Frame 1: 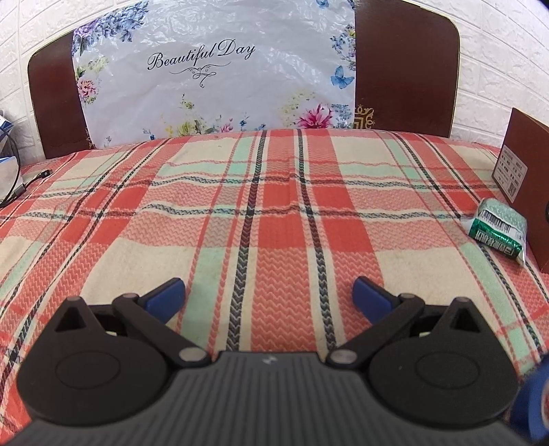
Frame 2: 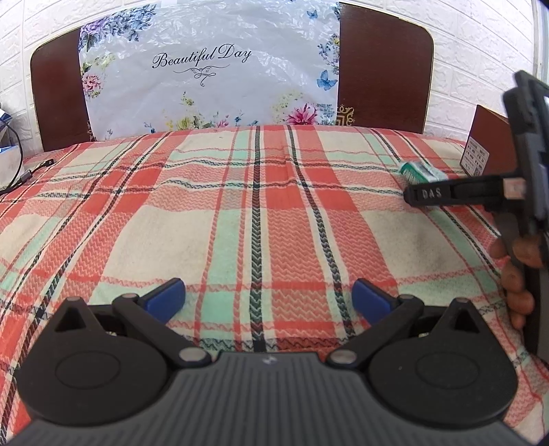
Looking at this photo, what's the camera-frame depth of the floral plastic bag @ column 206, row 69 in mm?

362mm

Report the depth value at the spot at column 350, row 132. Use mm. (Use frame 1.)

340mm

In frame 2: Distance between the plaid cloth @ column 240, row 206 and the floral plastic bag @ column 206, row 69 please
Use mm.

292mm

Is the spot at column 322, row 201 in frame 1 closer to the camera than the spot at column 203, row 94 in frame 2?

yes

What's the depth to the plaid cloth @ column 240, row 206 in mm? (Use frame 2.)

213mm

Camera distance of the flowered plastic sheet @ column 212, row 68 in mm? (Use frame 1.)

326mm

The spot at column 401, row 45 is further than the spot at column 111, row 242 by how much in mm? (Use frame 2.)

170mm

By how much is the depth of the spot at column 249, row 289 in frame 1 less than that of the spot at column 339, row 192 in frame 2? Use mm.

94mm

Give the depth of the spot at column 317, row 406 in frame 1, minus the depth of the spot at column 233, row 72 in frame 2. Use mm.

-327mm

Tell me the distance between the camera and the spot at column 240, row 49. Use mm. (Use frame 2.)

349mm

